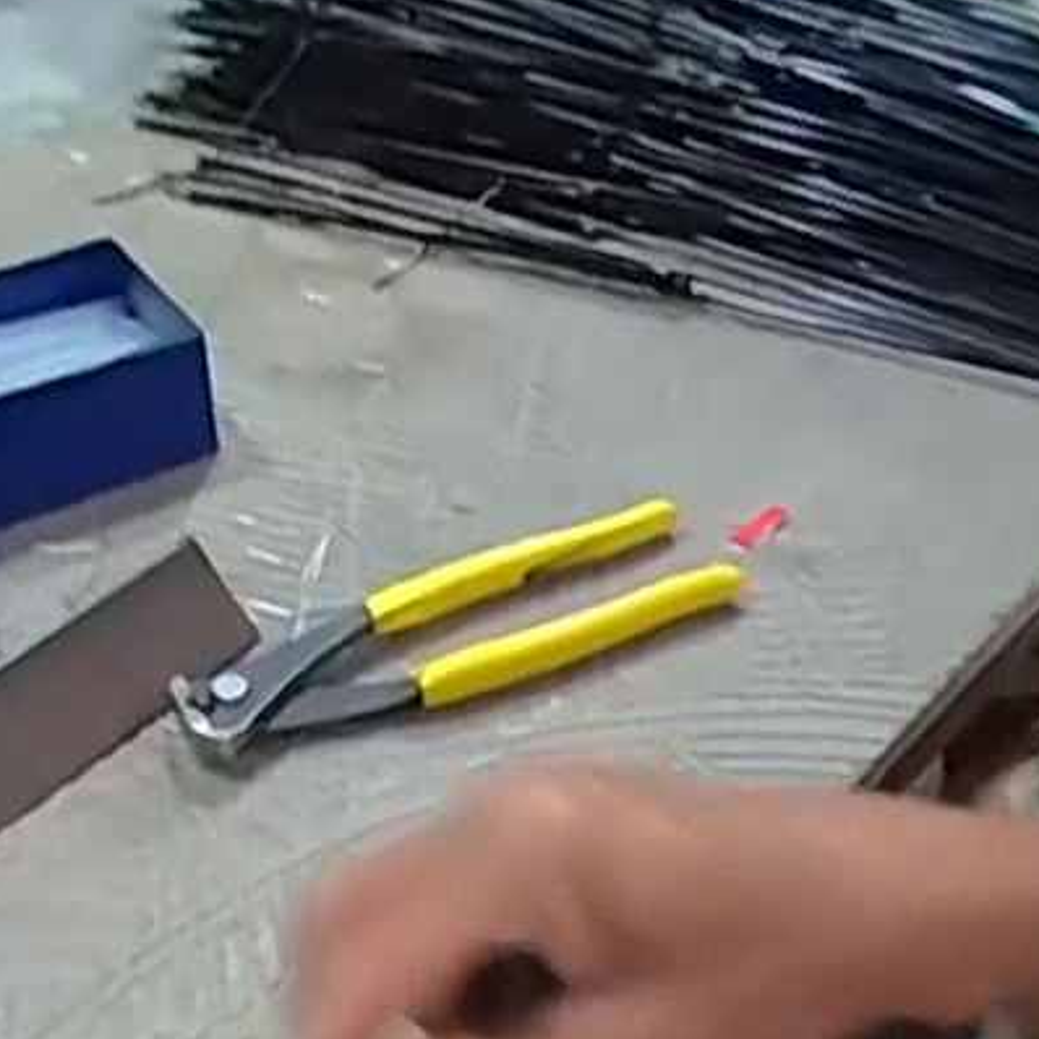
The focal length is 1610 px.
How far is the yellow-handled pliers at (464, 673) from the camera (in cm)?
45.6
